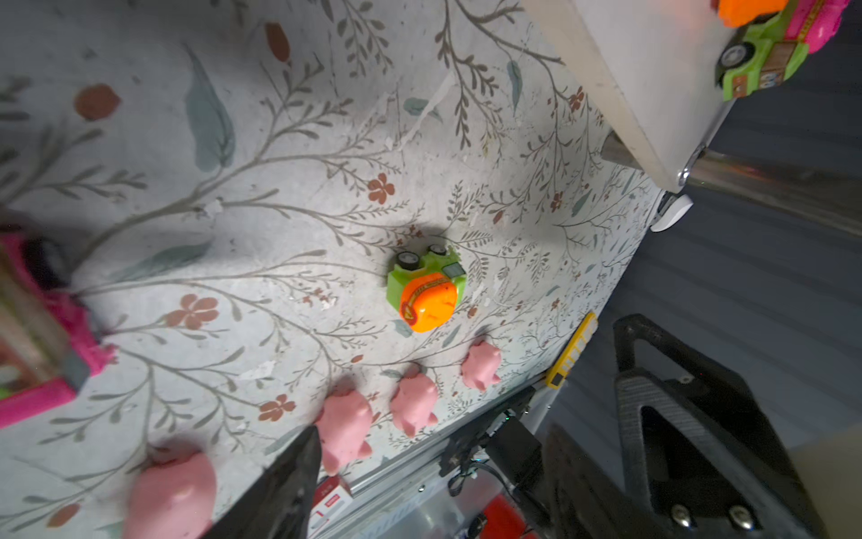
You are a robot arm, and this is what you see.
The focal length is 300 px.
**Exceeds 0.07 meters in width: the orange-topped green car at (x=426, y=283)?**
no

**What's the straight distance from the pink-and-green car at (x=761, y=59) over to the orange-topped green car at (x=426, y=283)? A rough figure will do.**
My estimate is 0.20 meters.

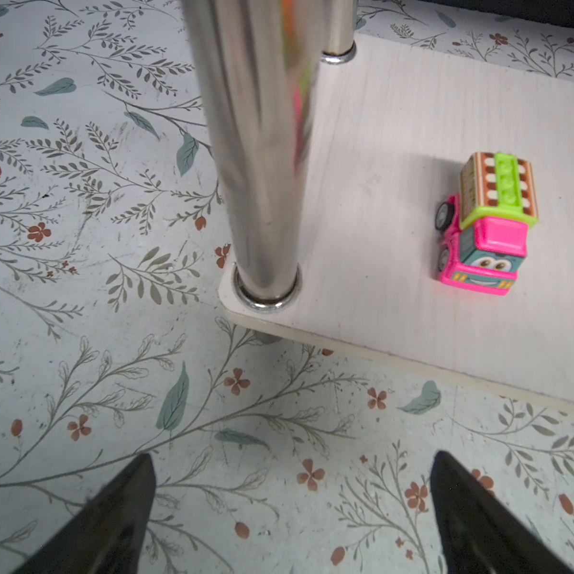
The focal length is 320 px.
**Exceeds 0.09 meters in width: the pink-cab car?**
no

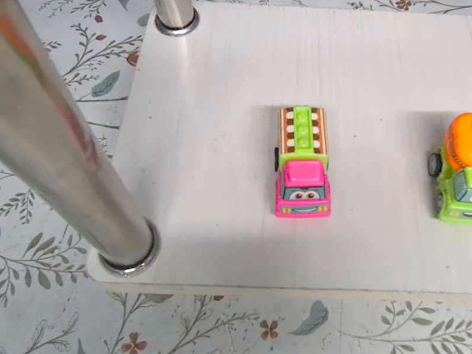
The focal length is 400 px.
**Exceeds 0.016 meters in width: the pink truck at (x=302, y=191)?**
yes

